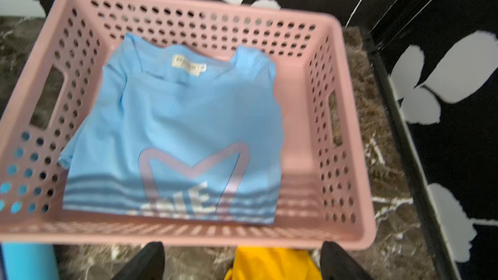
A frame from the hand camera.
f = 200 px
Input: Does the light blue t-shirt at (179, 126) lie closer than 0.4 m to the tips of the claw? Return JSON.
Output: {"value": true}
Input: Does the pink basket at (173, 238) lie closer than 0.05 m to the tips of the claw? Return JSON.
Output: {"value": false}
